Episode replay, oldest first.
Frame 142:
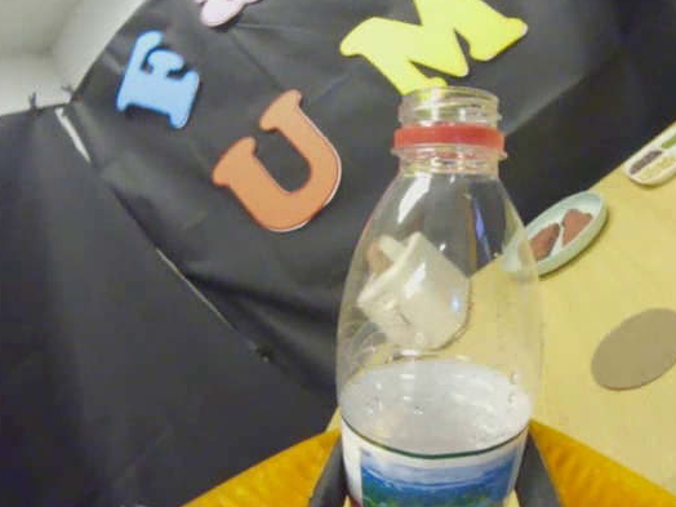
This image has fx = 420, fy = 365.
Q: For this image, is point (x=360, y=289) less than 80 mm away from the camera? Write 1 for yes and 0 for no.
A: 0
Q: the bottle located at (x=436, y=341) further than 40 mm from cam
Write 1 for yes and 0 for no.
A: 1
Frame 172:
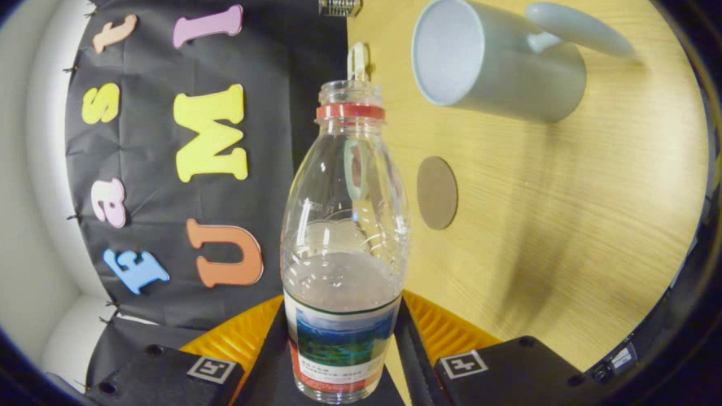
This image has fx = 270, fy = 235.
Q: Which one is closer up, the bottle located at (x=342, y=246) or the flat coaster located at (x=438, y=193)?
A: The bottle.
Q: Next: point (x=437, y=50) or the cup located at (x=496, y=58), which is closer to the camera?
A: The cup located at (x=496, y=58).
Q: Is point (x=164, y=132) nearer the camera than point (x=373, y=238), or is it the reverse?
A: Point (x=373, y=238).
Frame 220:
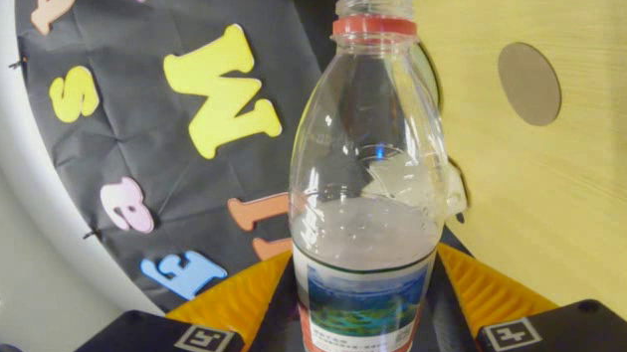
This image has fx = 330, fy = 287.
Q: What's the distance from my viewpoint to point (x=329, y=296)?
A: 113 mm.
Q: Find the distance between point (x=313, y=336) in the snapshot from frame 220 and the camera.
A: 130 mm.
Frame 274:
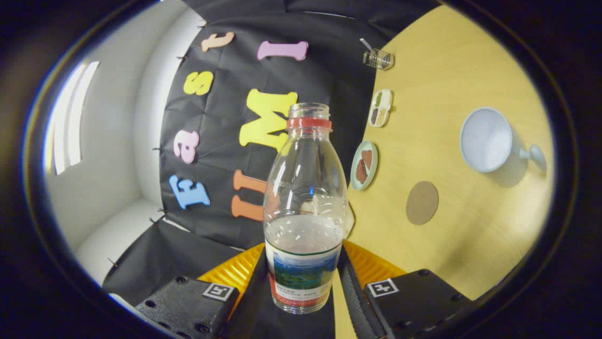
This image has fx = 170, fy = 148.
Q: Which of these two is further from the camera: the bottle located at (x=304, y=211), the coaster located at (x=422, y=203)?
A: The coaster.
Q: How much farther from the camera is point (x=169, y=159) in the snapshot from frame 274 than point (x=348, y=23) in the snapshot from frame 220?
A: 917 mm.
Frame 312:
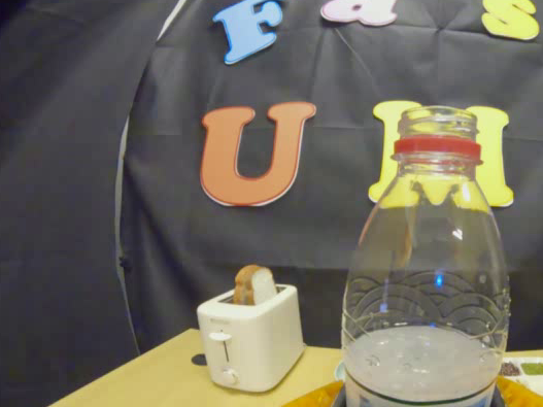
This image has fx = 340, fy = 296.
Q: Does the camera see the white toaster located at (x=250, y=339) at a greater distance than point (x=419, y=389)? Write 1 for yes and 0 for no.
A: 1
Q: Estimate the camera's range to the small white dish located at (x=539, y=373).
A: 355 mm.
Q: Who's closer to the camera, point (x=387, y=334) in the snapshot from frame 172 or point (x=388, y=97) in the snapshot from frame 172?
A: Point (x=387, y=334) in the snapshot from frame 172.
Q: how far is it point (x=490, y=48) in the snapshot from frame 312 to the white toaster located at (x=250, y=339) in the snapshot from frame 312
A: 978 mm.
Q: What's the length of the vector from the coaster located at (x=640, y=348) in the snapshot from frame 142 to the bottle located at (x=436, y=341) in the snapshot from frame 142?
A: 322 mm.
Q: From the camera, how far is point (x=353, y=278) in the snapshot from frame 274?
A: 80 mm.
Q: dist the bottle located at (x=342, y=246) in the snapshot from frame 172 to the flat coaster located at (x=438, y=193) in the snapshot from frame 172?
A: 291 mm.
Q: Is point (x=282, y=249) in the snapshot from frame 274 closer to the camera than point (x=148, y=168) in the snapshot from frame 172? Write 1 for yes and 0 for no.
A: 1
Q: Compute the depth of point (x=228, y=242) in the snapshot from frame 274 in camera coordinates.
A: 976 mm.
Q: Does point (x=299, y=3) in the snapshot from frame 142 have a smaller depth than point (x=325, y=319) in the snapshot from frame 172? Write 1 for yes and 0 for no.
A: 0
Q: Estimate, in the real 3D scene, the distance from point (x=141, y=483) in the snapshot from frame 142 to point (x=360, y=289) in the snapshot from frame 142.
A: 966 mm.
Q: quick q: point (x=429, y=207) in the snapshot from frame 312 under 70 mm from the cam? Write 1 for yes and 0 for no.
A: 0
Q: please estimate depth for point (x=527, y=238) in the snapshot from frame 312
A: 580 mm.
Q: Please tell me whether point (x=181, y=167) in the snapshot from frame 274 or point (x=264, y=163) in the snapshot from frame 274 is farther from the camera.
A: Point (x=181, y=167) in the snapshot from frame 274.
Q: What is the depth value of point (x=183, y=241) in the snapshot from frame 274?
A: 876 mm.
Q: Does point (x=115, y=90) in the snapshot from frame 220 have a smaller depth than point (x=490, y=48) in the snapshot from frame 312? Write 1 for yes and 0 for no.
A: 0
